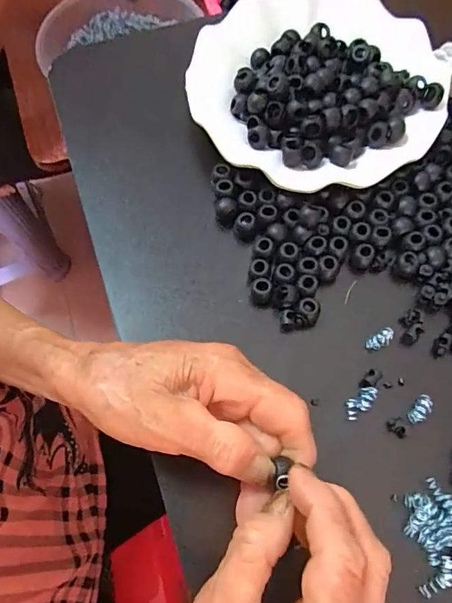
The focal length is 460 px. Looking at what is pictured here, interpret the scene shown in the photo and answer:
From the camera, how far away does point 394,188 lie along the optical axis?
0.327 meters

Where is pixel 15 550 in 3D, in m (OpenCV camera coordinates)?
(-0.140, 0.169, 0.284)

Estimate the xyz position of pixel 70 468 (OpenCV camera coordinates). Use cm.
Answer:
(-13.1, 14.6, 37.3)

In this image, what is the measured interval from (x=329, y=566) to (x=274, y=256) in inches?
7.76

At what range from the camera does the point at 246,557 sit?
0.171 meters

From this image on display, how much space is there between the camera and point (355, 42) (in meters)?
0.378

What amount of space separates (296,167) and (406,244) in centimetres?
9.1

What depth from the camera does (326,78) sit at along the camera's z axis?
355mm

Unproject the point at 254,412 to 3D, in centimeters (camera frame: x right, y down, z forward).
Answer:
(1.4, 5.6, 21.3)

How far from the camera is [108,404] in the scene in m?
0.208

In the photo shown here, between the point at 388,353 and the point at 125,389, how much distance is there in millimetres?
211

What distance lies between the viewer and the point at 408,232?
12.44 inches

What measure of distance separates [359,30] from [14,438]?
38.5cm

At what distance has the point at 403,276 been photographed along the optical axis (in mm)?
310

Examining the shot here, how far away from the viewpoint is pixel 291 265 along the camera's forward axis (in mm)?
304

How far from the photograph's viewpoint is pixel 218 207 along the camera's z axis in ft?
1.073

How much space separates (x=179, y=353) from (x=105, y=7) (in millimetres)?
730
